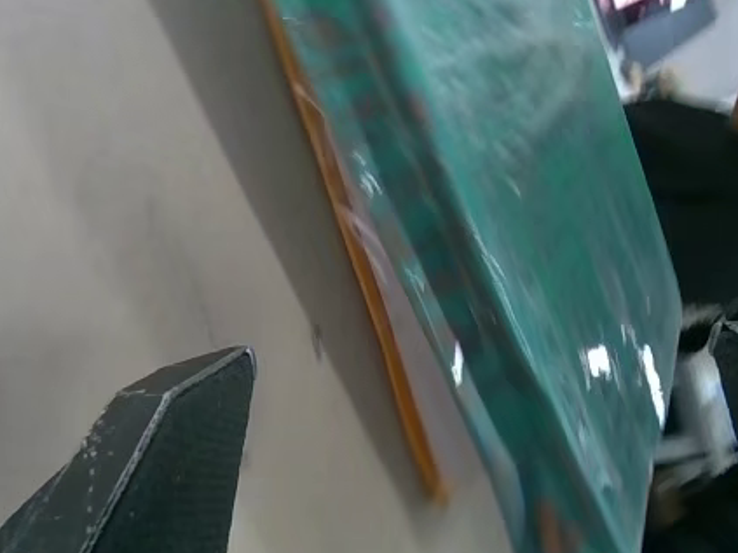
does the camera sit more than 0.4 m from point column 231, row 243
no
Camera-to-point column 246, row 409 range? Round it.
0.10 m
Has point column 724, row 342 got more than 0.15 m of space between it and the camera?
no
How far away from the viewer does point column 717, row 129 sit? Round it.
0.91 m
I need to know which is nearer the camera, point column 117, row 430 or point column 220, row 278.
point column 117, row 430
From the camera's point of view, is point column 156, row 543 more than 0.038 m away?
yes
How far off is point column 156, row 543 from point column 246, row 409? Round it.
0.03 m
